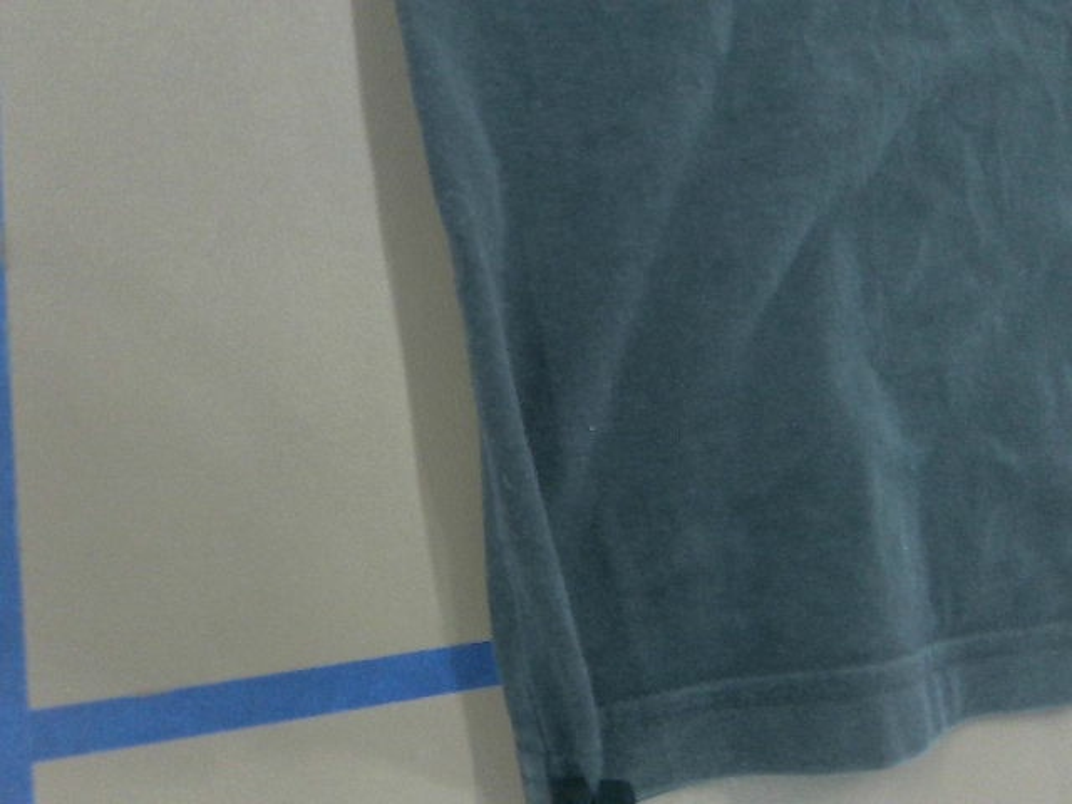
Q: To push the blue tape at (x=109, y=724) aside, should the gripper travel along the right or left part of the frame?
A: left
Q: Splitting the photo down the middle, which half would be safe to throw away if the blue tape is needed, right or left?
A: right
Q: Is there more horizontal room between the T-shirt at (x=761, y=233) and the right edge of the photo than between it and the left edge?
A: no
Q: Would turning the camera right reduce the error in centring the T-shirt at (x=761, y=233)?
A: yes
